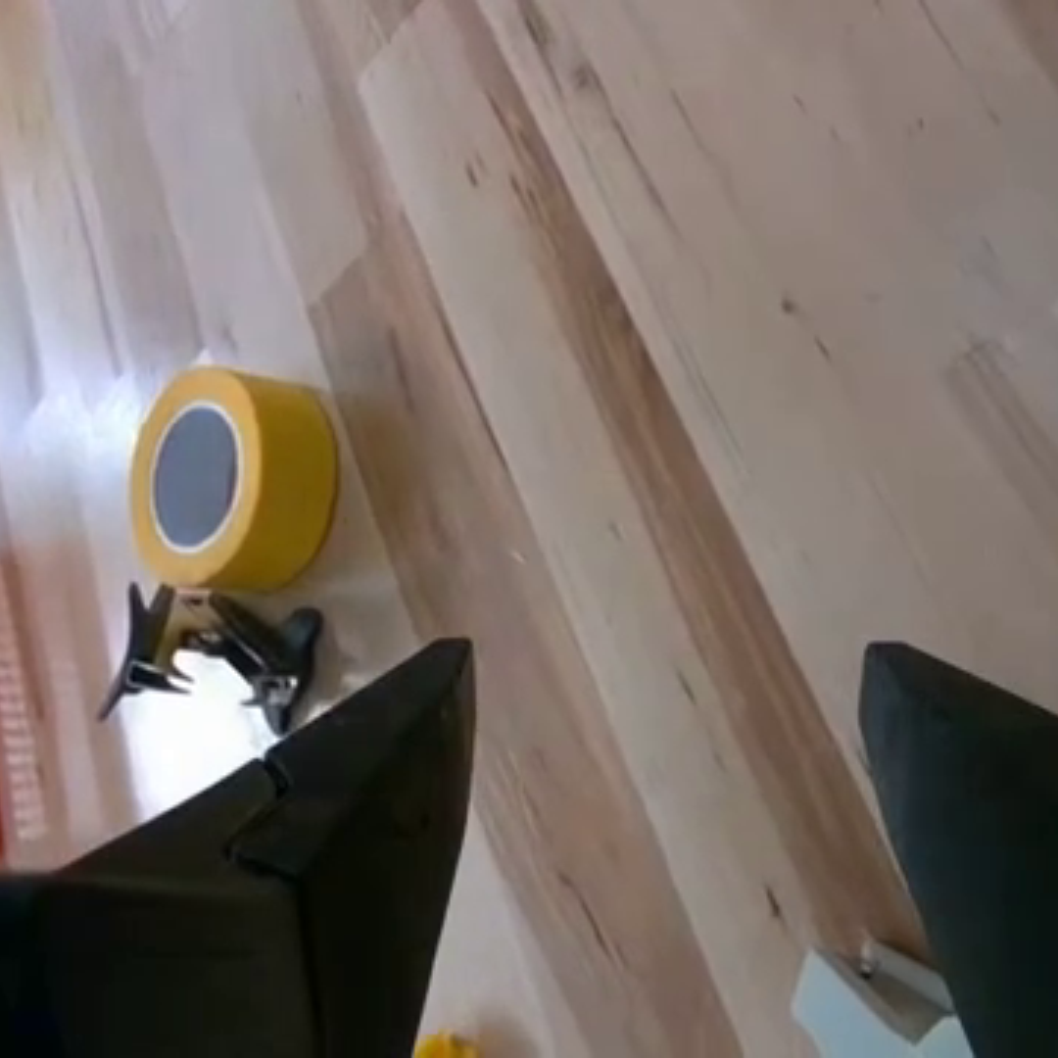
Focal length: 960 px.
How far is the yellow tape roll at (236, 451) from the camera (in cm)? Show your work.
True size ≈ 5.6 cm
Opposite edges: (221, 588), (247, 378)
Size in pixels = √((247 − 221)² + (588 − 378)²) = 212 px
Distance from the camera = focal length × true size / size in pixels = 960 × 5.6 / 212 = 25.4 cm
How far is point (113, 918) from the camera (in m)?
0.041
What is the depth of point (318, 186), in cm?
27.6
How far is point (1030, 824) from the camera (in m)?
0.073
